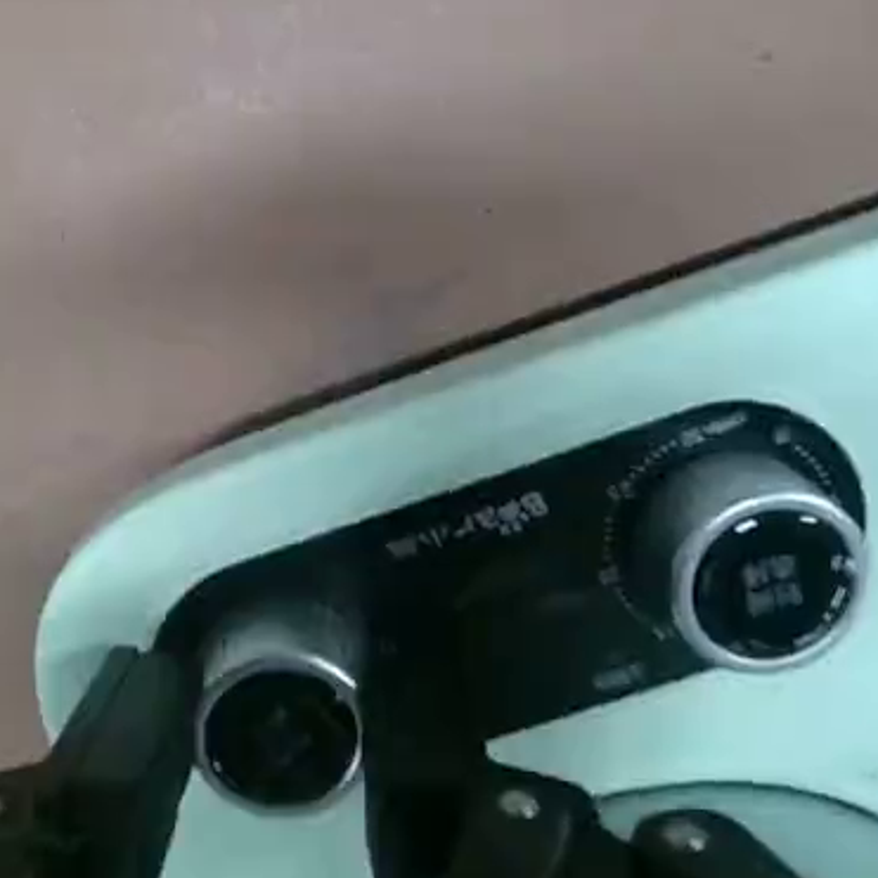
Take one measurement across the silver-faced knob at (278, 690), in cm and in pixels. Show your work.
Real span ~ 3.5 cm
Edges: (276, 812), (281, 604)
Span in pixels = sqrt((281 - 276)**2 + (812 - 604)**2) = 208 px
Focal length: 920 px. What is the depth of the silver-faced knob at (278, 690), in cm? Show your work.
Depth = focal length * real span / span in pixels = 920 * 3.5 / 208 = 15.5 cm
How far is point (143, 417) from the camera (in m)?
0.22
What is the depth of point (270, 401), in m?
0.22
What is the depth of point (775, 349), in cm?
15.6
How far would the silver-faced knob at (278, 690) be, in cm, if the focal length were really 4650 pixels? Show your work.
Depth = focal length * real span / span in pixels = 4650 * 3.5 / 208 = 78.2 cm
